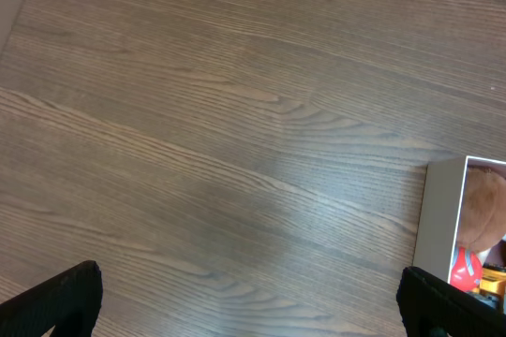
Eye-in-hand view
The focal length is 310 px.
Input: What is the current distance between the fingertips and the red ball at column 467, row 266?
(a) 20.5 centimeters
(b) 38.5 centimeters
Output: b
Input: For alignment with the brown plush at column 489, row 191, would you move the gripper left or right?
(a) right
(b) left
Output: a
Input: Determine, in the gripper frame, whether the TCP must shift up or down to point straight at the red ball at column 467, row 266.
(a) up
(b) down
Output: b
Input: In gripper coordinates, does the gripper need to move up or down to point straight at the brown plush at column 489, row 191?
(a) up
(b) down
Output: b
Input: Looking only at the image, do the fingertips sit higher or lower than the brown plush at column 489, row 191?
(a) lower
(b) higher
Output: a
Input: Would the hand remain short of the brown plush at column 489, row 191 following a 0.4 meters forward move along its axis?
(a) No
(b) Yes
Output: a
